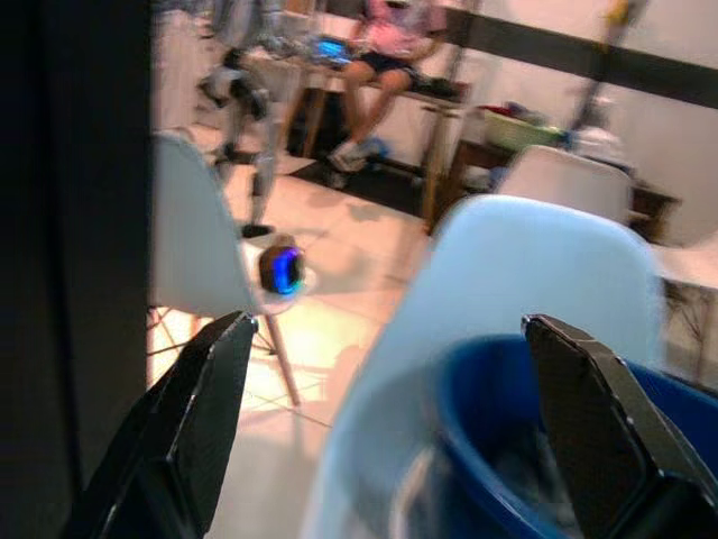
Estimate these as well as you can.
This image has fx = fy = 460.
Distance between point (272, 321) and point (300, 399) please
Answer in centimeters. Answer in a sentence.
The 3D distance between point (272, 321) and point (300, 399) comes to 33 centimeters.
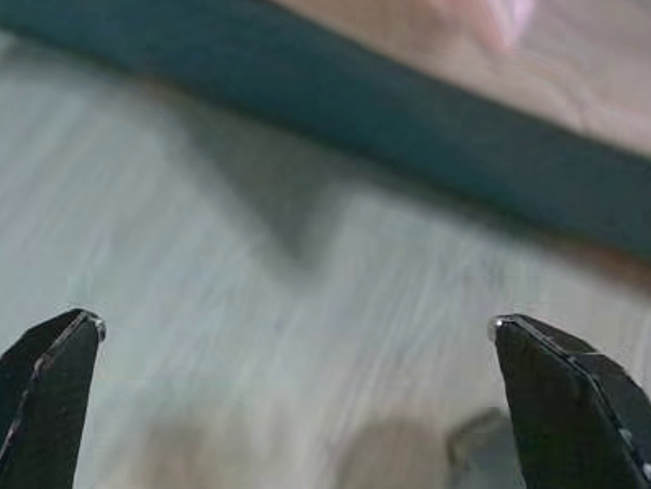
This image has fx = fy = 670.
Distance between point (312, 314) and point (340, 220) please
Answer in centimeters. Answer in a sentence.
The 3D distance between point (312, 314) and point (340, 220) comes to 9 centimeters.
